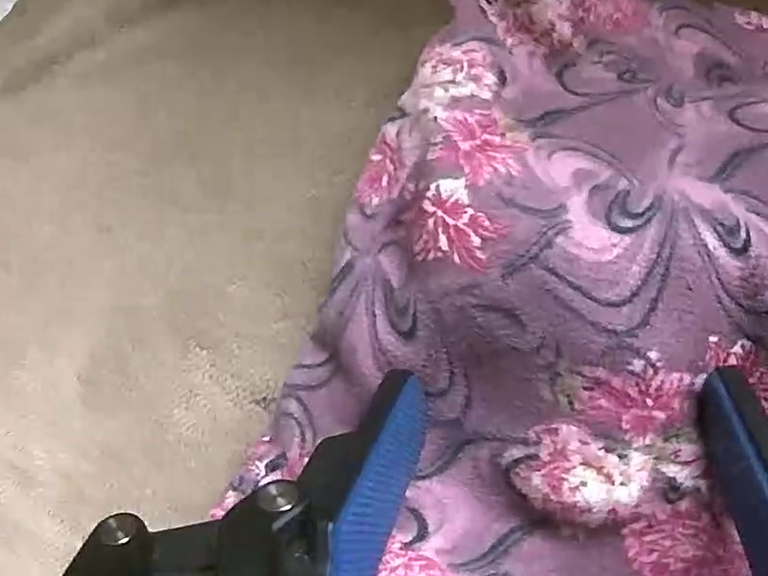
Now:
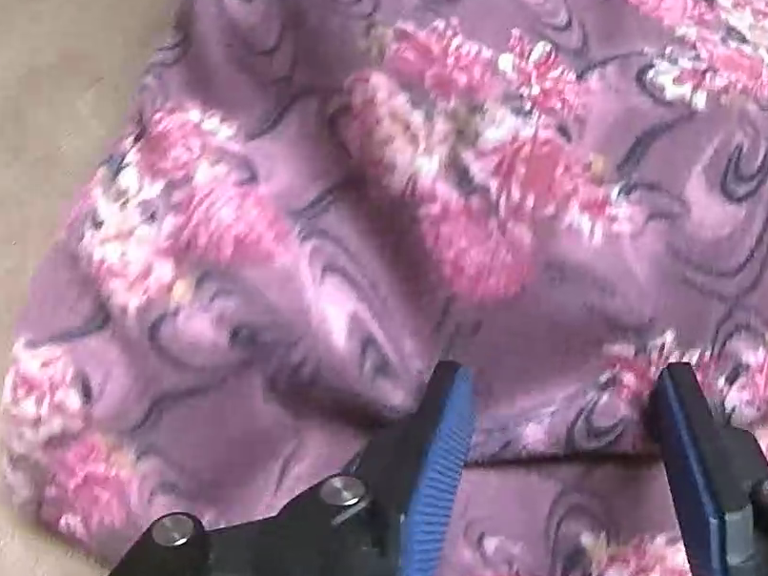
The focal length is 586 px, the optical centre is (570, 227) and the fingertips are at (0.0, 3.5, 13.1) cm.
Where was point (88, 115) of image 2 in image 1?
[207, 380]
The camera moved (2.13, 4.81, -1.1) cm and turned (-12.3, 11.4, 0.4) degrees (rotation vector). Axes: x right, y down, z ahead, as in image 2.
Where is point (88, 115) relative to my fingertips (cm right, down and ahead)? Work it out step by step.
Same point in image 1: (207, 380)
Lens distortion: too large to triangulate
Estimated depth ≈ 12.5 cm
Right of the camera ≈ -14.1 cm
Down from the camera ≈ -3.3 cm
Offset = (right, down, depth) - fingertips = (-14.1, -3.3, 12.5) - (0.0, 3.5, 13.1) = (-14.1, -6.8, -0.6) cm
If I closed now, would that point be between the fingertips? no
